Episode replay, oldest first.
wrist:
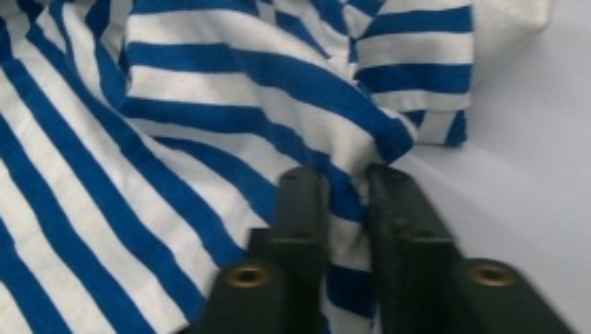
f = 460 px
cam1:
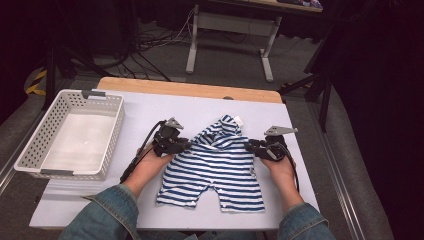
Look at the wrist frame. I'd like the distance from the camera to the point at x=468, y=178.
about 14.9 cm
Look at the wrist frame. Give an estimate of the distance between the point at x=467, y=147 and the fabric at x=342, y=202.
about 7.1 cm
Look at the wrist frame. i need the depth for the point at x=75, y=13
about 20.6 cm
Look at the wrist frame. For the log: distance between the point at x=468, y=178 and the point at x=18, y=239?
about 15.0 cm
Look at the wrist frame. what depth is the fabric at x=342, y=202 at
about 10.5 cm
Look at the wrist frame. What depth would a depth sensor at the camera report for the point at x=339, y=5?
about 16.2 cm
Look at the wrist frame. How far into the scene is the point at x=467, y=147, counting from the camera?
about 15.6 cm
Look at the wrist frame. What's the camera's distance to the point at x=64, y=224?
about 15.4 cm
